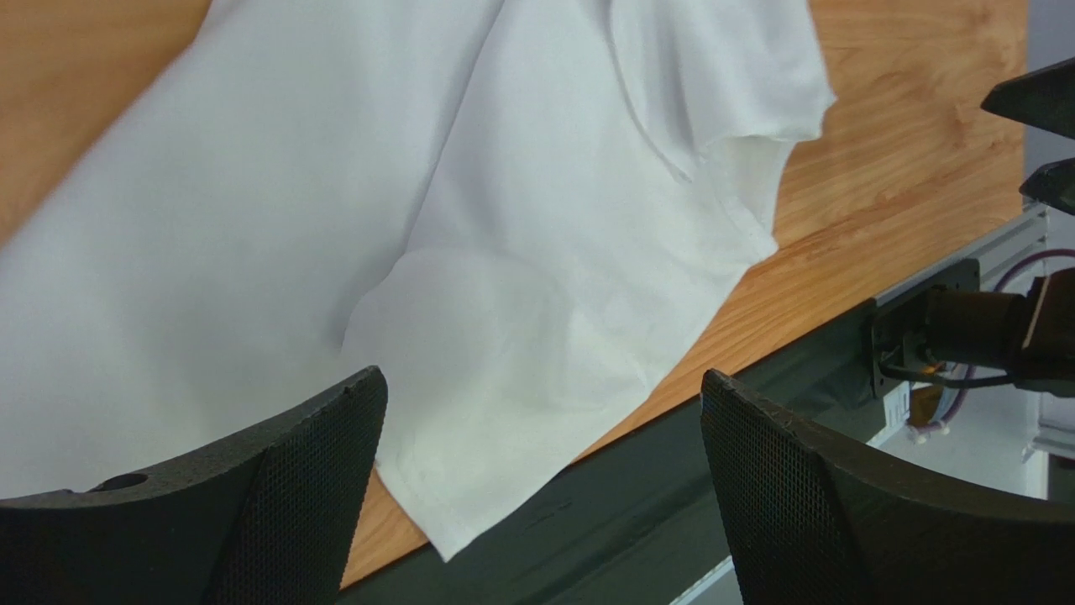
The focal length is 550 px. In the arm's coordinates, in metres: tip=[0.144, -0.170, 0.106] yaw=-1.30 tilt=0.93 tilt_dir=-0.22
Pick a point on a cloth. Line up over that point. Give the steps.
Cloth: at (438, 190)
Going straight down, the gripper lands at: (417, 333)
Error right in the image ≈ 0.009 m
Error up in the image ≈ 0.062 m
Image right, in the arm's axes = (cos(yaw), sin(yaw)) = (cos(-1.30), sin(-1.30)) = (0.267, -0.964)
Image up, in the arm's axes = (-sin(yaw), cos(yaw)) = (0.964, 0.267)
Move = error right × image right + error up × image up = 0.009 × (0.267, -0.964) + 0.062 × (0.964, 0.267) = (0.062, 0.008) m
New position = tip + move = (0.144, -0.170) + (0.062, 0.008) = (0.206, -0.162) m
Distance to move = √(0.062² + 0.008²) = 0.063 m
Lined up before the move (within 0.02 m)? 0.063 ≥ 0.02, so no
